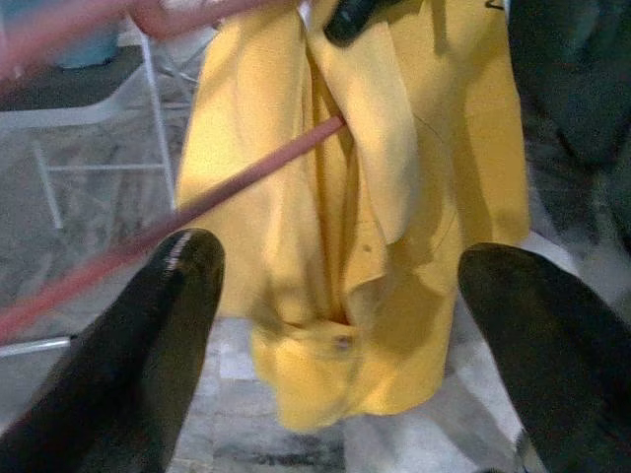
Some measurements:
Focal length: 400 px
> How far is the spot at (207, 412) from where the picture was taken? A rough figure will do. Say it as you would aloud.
Eighty-four centimetres
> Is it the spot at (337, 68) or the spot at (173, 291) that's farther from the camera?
The spot at (337, 68)
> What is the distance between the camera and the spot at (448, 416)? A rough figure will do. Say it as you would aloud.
Seventy-seven centimetres
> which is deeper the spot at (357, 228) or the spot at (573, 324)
The spot at (357, 228)
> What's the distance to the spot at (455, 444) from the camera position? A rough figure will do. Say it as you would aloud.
Seventy-three centimetres
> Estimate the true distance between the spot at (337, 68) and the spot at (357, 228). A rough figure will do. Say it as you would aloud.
Eight centimetres
